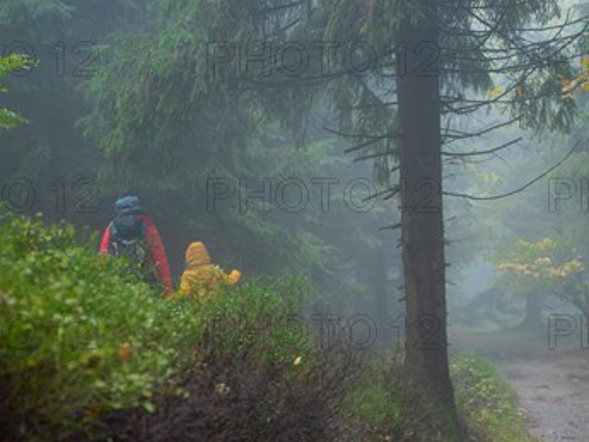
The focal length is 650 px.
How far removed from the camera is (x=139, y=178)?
472 inches

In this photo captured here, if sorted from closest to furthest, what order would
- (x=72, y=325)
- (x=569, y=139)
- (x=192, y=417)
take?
(x=72, y=325) < (x=192, y=417) < (x=569, y=139)

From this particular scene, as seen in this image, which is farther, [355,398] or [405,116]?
[405,116]

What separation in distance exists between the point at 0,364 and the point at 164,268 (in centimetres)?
509

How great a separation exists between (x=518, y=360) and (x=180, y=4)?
1984 centimetres

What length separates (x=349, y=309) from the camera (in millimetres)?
21150

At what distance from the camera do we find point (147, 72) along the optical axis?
1005 centimetres

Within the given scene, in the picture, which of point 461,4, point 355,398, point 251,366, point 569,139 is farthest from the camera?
point 569,139

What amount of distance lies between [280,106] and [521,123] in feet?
13.3

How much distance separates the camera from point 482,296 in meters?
37.4

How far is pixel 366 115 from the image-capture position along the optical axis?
437 inches

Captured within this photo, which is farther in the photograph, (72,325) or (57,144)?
(57,144)

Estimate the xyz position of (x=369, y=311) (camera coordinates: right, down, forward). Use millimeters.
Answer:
(2833, 3398, 24079)

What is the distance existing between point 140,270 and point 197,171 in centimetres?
811

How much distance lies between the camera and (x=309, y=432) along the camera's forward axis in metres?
5.00

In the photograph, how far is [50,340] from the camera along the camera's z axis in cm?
286

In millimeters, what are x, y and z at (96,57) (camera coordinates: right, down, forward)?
(-4180, -3496, 14640)

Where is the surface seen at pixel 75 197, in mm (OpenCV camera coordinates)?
(-4372, -471, 13807)

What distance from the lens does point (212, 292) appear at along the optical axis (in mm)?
5797

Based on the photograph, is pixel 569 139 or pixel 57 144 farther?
pixel 569 139

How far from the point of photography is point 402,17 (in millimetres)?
8139

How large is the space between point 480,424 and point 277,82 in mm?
7007

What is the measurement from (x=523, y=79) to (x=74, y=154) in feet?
32.5
